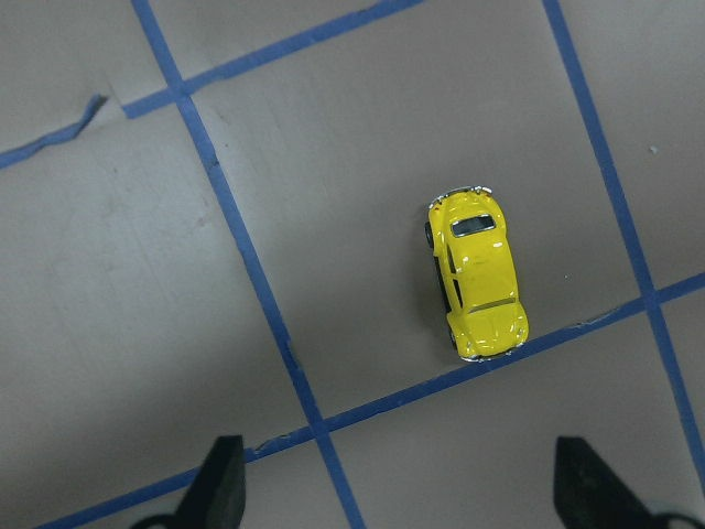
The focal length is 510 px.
- the spot at pixel (529, 214) depth estimate (centimeters): 32.1
- the spot at pixel (627, 314) depth value (centimeters): 33.2
- distance from camera to the spot at pixel (506, 287) (centimeters): 30.0
